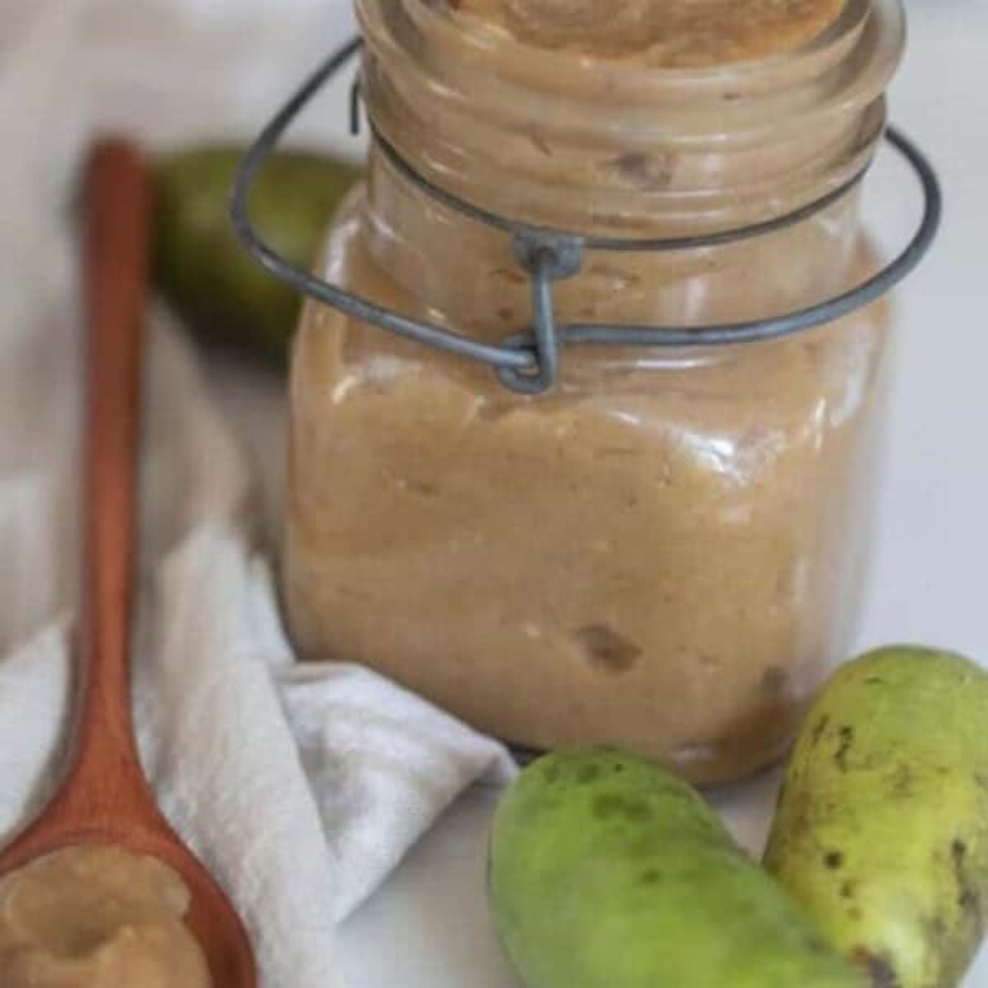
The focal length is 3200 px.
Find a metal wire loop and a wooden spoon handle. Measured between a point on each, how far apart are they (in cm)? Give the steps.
Metal wire loop: at (562, 260), depth ≈ 47.0 cm
Wooden spoon handle: at (112, 476), depth ≈ 56.5 cm
Offset across the image ≈ 8.4 cm
Depth offset = 56.5 - 47.0 = 9.5 cm
Total distance = √(offset across the image² + depth offset²) = √(8.4² + 9.5²) = 12.7 cm
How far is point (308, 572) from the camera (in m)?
0.53
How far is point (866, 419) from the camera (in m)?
0.51
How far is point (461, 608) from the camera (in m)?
0.51
